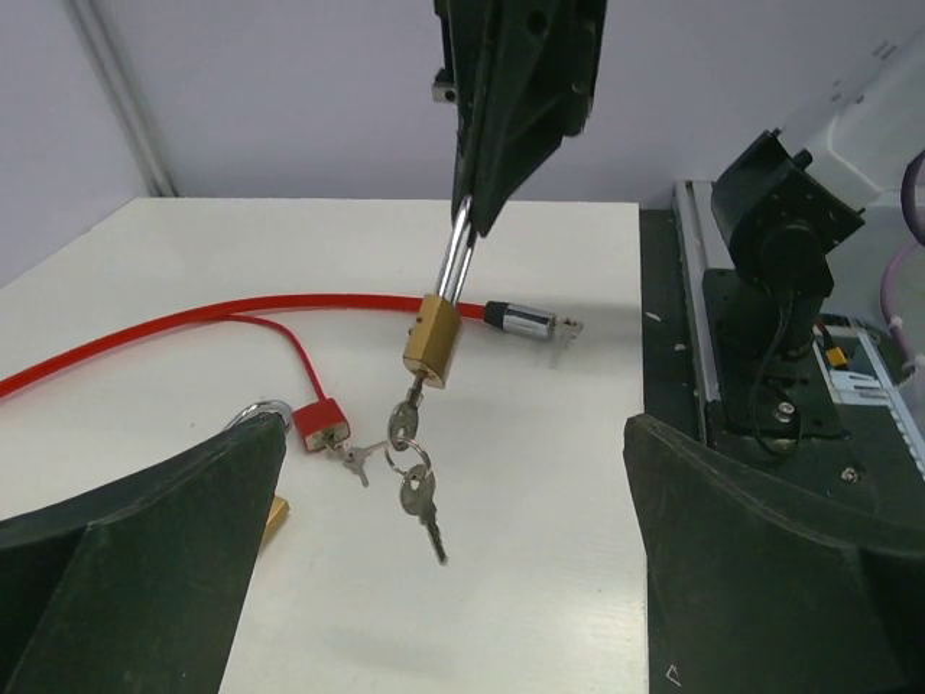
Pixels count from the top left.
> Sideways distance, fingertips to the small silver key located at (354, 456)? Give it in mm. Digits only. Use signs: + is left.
+73
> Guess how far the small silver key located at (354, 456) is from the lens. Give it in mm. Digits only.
388
